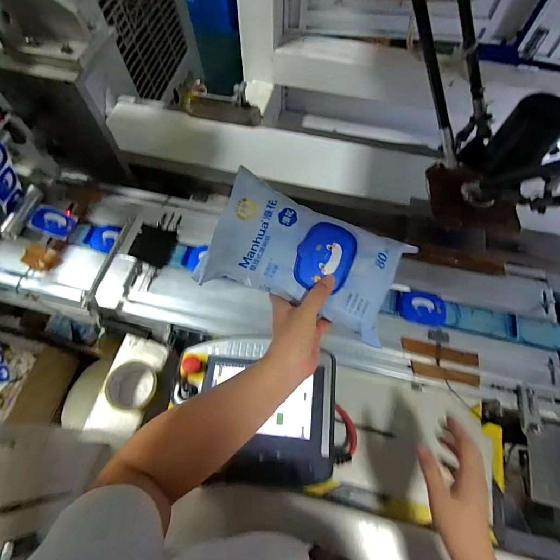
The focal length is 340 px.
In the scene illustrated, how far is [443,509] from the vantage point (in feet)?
1.21

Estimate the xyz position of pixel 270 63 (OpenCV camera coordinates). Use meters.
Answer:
(-0.027, -0.607, 0.947)

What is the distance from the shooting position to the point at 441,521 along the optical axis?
1.198 feet

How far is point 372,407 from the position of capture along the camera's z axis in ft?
1.85

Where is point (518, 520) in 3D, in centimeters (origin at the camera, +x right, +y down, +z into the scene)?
(73.2, 73.9, 103.6)

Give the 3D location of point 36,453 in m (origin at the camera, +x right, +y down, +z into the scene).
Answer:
(-0.256, 0.183, 0.355)

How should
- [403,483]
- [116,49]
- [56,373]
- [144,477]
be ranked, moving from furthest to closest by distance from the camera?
[56,373] → [116,49] → [403,483] → [144,477]

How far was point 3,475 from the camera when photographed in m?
0.32

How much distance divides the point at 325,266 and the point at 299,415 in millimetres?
238

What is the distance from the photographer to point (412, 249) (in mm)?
430

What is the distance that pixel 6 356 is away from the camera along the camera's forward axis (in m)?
1.34

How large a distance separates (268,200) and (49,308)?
59.7 centimetres

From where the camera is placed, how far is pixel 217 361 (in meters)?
0.53

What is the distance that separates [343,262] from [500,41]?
0.96 m

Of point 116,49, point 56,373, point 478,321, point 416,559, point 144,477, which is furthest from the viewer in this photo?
point 56,373

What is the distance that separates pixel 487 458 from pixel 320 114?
103.7 cm

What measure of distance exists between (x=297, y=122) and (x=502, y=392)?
0.98 metres

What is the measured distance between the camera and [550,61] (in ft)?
2.90

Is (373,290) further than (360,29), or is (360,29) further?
(360,29)

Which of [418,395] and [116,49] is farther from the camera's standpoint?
[116,49]

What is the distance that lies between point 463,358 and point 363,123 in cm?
82.9

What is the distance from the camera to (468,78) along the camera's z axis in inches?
20.49

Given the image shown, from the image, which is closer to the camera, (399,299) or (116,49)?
(399,299)
